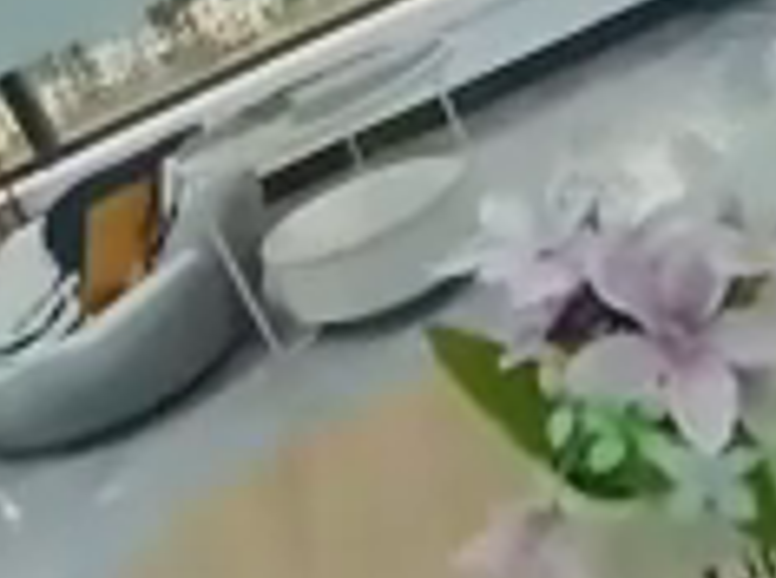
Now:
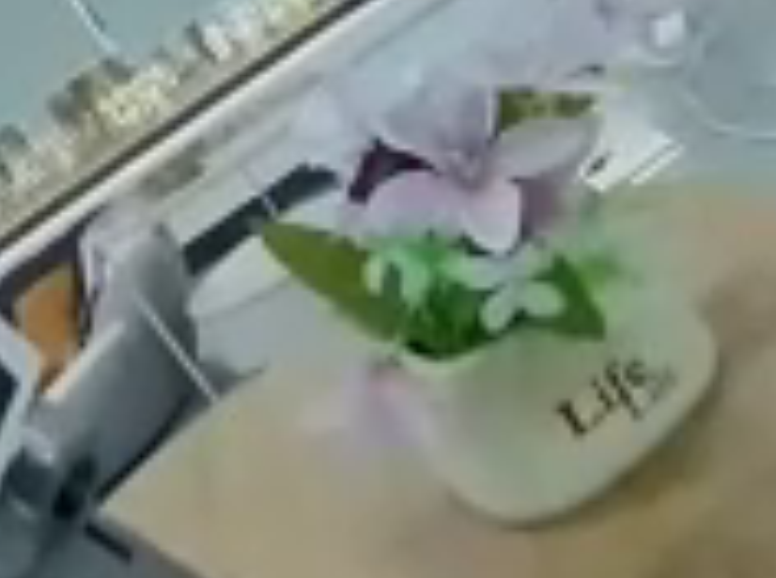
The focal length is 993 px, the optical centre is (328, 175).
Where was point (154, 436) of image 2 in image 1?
[201, 374]
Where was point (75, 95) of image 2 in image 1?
[176, 4]
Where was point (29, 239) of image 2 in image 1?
[110, 144]
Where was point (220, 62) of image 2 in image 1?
out of view
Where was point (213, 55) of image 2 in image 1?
out of view
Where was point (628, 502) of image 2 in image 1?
out of view
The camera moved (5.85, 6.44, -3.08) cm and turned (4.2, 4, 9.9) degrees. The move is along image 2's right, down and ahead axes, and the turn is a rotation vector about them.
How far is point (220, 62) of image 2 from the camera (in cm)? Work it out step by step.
Same point in image 1: out of view, so can't triangulate
Estimated depth: about 354.2 cm
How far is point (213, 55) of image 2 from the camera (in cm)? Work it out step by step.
Same point in image 1: out of view, so can't triangulate
Estimated depth: about 353.4 cm
